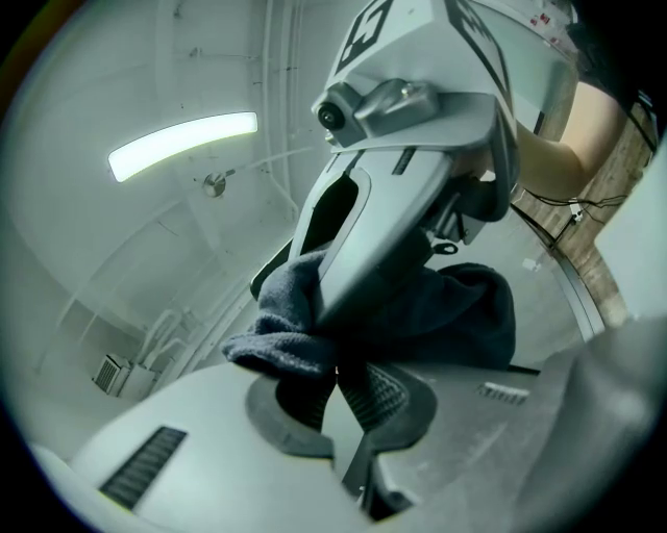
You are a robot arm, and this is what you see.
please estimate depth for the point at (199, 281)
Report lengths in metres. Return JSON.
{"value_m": 1.46}
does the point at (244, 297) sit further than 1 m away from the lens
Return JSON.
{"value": true}
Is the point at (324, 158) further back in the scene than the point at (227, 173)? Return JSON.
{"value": true}
